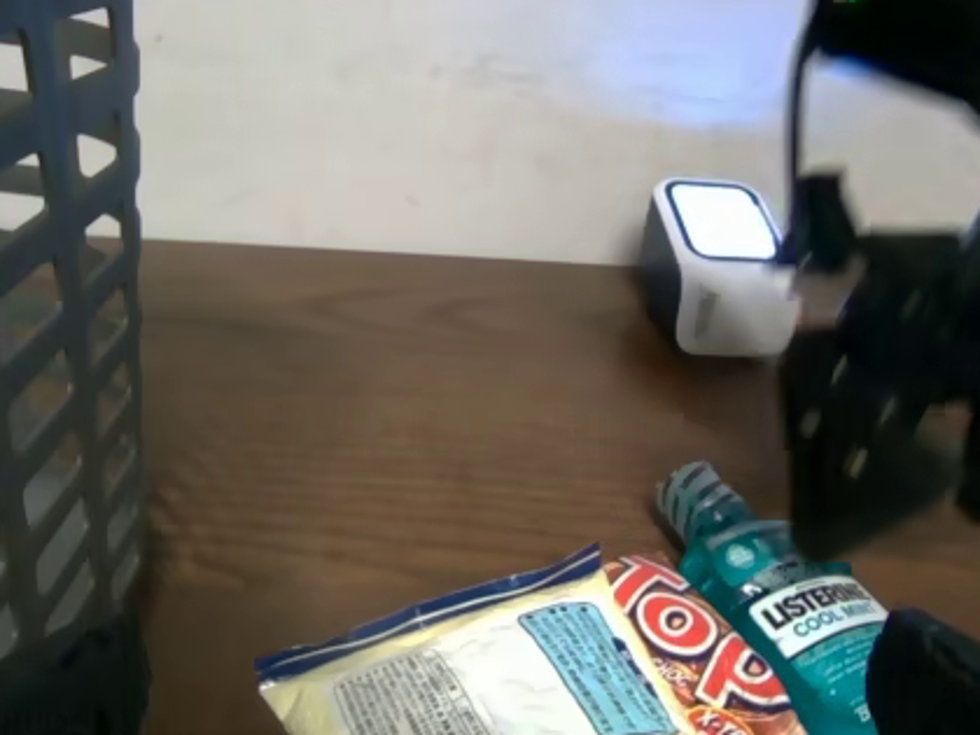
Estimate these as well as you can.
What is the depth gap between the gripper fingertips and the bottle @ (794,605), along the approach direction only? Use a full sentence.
The bottle @ (794,605) lies ahead of the gripper tips, along the gripper axis, by 0.146 metres.
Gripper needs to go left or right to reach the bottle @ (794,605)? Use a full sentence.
To bring the tool in line with the bottle @ (794,605), nudge it right.
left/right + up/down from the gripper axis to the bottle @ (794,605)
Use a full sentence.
The in-plane displacement from the gripper axis to the bottle @ (794,605) amounts to 0.109 metres right and 0.125 metres down.
